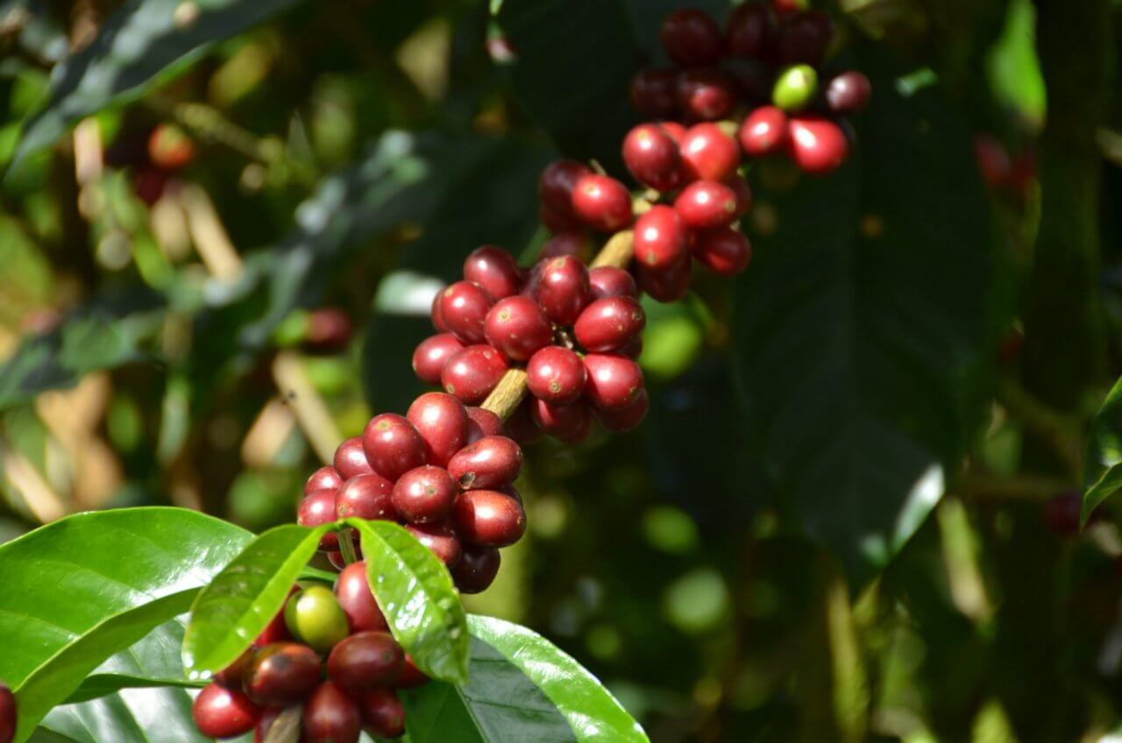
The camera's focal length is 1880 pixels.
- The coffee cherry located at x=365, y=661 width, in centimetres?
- 1.4cm.
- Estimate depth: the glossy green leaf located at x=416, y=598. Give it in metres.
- 0.328m.
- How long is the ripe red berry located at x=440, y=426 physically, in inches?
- 0.6in.
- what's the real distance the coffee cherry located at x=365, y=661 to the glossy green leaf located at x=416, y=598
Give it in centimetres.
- 1.9cm.
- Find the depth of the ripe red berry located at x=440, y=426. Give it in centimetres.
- 36.7cm.
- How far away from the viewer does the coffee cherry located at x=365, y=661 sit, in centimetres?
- 33.8cm.
